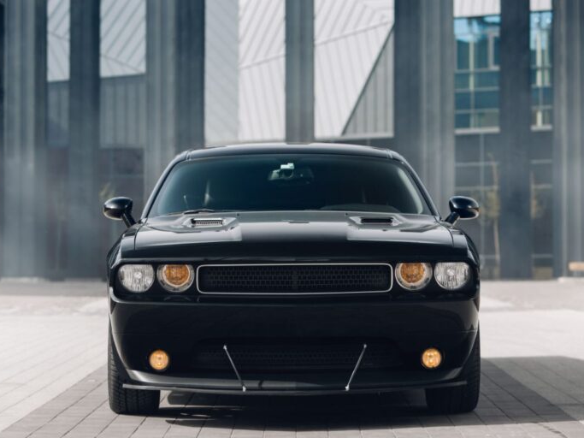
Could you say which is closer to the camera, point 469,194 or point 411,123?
point 411,123

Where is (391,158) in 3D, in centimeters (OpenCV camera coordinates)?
(65, -40, 717)

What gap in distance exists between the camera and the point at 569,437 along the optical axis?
5249 mm

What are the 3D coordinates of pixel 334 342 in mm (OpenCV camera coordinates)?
(207, 600, 5289)

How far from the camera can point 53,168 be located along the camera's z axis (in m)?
43.7

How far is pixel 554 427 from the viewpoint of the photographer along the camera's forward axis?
5577mm

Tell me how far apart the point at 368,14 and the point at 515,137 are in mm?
12588

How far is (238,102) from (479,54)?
33.7ft

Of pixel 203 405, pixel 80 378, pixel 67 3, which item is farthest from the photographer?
pixel 67 3

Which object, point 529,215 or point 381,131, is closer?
point 529,215

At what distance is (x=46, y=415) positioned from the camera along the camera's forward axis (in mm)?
6165

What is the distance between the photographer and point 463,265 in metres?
5.46

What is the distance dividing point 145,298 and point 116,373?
1.89 feet

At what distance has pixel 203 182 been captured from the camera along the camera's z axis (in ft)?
22.3

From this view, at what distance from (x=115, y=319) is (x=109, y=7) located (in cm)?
3618

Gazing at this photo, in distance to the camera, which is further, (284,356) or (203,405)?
(203,405)

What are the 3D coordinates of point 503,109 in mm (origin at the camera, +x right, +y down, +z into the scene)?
(5504, -2863, 28417)

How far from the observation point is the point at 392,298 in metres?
5.30

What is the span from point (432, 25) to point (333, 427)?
23.4 metres

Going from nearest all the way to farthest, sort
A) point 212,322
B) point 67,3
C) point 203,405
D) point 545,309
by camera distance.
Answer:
point 212,322 < point 203,405 < point 545,309 < point 67,3

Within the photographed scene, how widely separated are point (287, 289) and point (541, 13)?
3816cm

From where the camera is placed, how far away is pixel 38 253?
28.5 meters

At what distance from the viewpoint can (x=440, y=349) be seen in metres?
5.39
